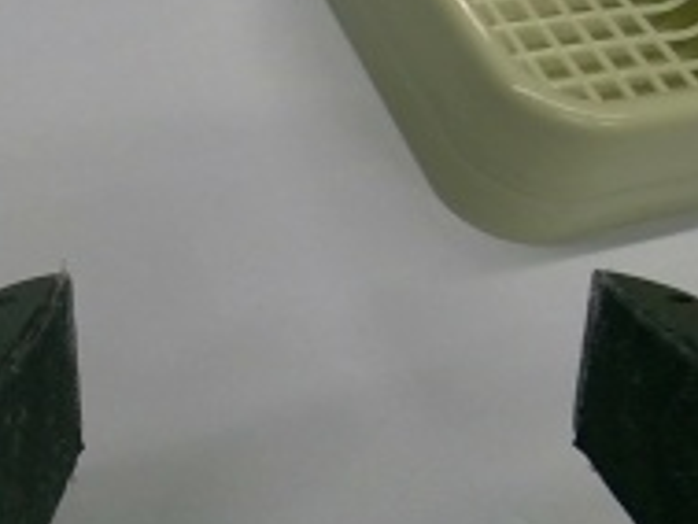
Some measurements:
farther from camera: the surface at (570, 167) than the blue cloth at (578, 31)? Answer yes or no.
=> I'd need a view that shows the blue cloth, and this one doesn't.
Does the gap between the lens and the soap dish at (574, 20) exceed 500 millimetres? Answer yes or no.
=> no
